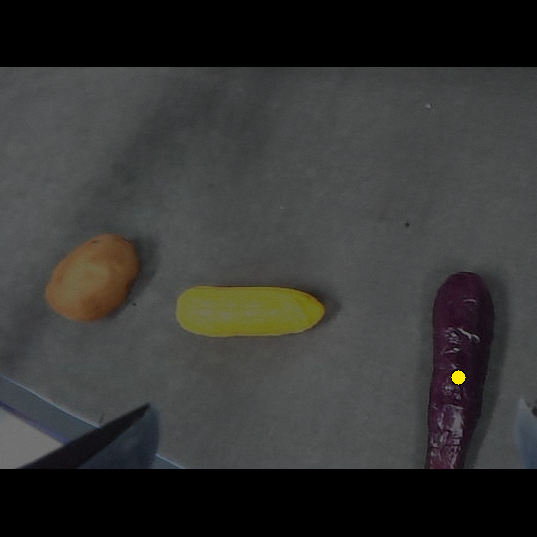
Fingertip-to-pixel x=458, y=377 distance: 23 centimetres.
